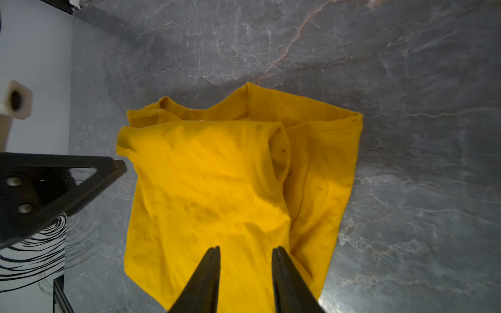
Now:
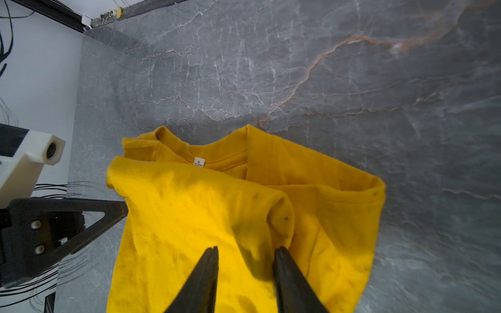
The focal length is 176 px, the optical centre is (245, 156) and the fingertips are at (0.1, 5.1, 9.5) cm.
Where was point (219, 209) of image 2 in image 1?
[227, 144]
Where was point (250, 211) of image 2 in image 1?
[254, 138]
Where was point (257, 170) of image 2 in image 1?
[257, 119]
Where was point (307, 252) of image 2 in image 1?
[302, 180]
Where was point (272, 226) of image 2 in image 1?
[272, 157]
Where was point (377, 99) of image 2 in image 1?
[356, 48]
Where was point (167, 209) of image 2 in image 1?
[177, 160]
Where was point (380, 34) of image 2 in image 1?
out of view
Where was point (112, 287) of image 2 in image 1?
[127, 246]
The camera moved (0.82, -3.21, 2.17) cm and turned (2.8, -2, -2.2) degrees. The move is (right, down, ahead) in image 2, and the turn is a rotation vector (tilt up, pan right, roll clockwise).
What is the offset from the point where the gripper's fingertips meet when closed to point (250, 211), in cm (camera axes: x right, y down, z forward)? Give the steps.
Match in image 1: (254, 138)
Lens distortion: small, but non-square pixels can throw off triangulation
Depth by eye: about 10.3 cm
Right of the camera: about 0.3 cm
Down from the camera: about 3.0 cm
From the fingertips = (right, down, depth) - fingertips = (0.3, 3.0, 10.3) - (0.1, 5.1, 9.5) = (0.2, -2.1, 0.8) cm
Is that point where the fingertips would close? no
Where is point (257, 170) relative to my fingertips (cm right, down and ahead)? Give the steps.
Match in image 1: (257, 119)
Lens distortion: small, but non-square pixels can throw off triangulation
Depth by eye: about 13.7 cm
Right of the camera = (x - centre x) * depth / focal length = (257 - 245) * 13.7 / 176 = 0.9 cm
Down from the camera = (y - centre y) * depth / focal length = (170 - 156) * 13.7 / 176 = 1.1 cm
From the fingertips = (right, down, depth) - fingertips = (0.9, 1.1, 13.7) - (0.1, 5.1, 9.5) = (0.8, -4.0, 4.2) cm
Is that point where the fingertips would close? no
